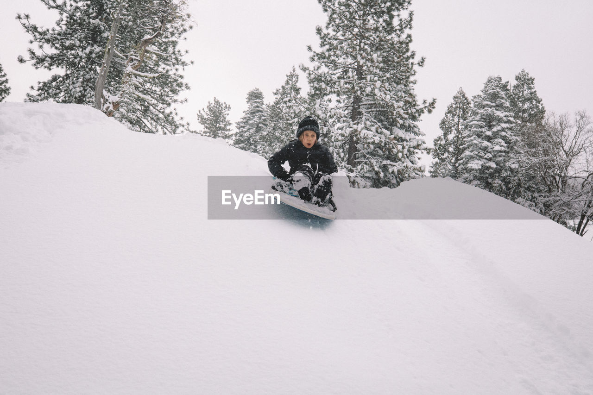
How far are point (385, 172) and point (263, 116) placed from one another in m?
17.1

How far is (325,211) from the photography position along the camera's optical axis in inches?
183

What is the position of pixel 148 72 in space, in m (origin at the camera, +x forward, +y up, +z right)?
(14.93, 6.66, -7.83)

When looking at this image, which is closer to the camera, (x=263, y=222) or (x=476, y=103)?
(x=263, y=222)

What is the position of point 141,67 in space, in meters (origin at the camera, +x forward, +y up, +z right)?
(14.56, 6.74, -8.00)

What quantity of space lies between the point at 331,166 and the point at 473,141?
20.5 metres

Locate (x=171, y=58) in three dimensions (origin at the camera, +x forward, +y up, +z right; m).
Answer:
(14.78, 7.30, -6.58)

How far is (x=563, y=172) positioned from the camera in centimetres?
1792

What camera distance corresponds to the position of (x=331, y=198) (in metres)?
4.94

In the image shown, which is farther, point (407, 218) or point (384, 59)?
point (384, 59)

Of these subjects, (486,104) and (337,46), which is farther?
(486,104)

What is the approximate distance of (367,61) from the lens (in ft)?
40.3

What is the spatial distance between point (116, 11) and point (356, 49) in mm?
10901

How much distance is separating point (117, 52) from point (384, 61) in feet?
40.0

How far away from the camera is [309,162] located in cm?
497

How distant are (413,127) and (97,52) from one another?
16.0 metres

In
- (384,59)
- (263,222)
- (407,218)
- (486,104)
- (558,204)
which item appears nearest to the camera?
(263,222)

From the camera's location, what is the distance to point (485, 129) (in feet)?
68.8

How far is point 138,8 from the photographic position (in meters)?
13.0

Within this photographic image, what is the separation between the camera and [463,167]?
21047mm

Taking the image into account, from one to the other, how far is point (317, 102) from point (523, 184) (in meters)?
17.3

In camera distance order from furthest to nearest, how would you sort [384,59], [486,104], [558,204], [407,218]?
[486,104], [558,204], [384,59], [407,218]

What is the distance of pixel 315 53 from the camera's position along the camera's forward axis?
1322cm
